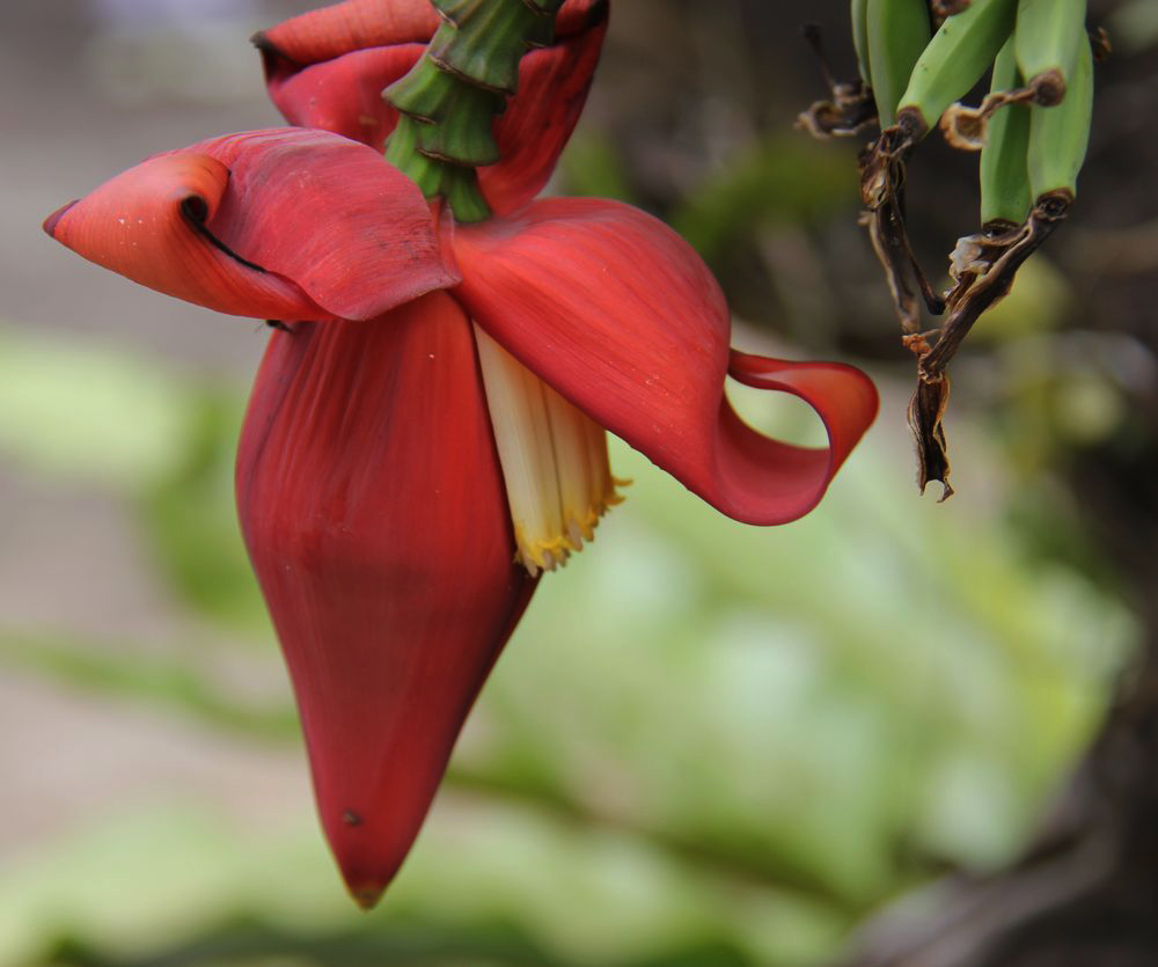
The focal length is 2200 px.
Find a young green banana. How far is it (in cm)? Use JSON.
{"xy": [1006, 151], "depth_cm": 60.2}
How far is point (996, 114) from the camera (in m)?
0.60
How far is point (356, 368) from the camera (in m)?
0.64
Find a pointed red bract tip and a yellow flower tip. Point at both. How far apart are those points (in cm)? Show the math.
Pointed red bract tip: pixel (380, 562), depth ≈ 63.4 cm
Yellow flower tip: pixel (544, 461), depth ≈ 65.3 cm
Offset across the image ≈ 5.5 cm
Depth offset = 65.3 − 63.4 = 1.9 cm
Total distance = √(offset across the image² + depth offset²) = √(5.5² + 1.9²) = 5.8 cm
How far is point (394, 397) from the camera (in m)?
0.63
